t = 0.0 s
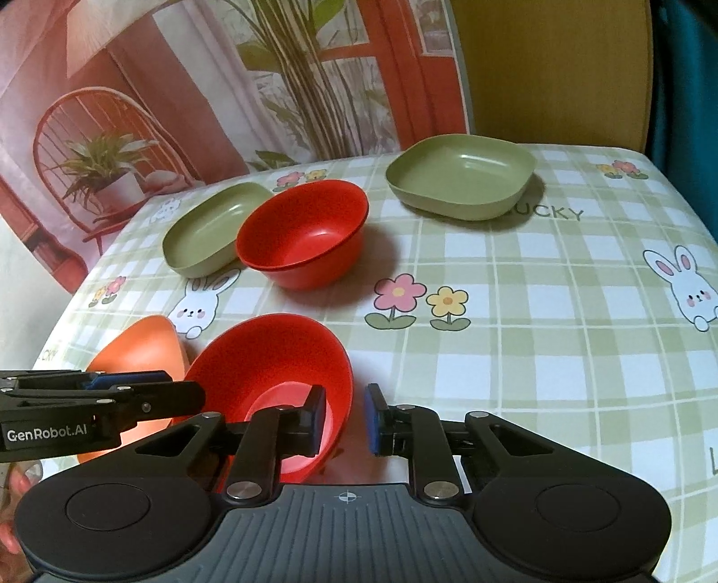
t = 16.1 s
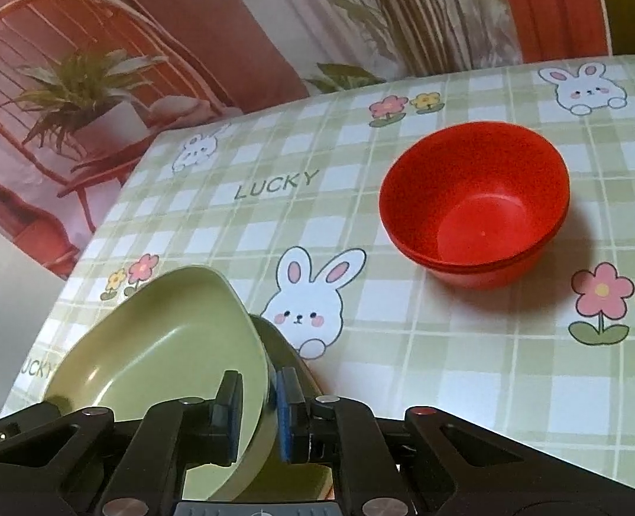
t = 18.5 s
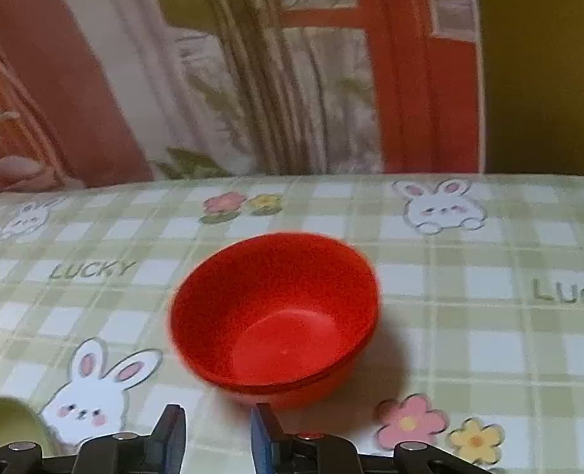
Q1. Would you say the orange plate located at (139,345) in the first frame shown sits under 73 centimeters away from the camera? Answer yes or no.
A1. Yes.

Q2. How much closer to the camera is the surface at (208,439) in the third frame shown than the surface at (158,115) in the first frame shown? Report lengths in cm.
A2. 20.9 centimeters.

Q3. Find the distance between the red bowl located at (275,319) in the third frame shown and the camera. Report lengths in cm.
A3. Approx. 31.2 centimeters.

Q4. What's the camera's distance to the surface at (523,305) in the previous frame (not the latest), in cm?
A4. Approx. 25.4 centimeters.

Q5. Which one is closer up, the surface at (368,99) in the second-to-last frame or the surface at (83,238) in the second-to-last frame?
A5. The surface at (368,99) in the second-to-last frame.

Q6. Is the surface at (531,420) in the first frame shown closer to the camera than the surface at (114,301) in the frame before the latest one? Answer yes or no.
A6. Yes.

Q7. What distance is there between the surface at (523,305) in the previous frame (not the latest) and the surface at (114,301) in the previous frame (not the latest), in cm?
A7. Approx. 39.3 centimeters.

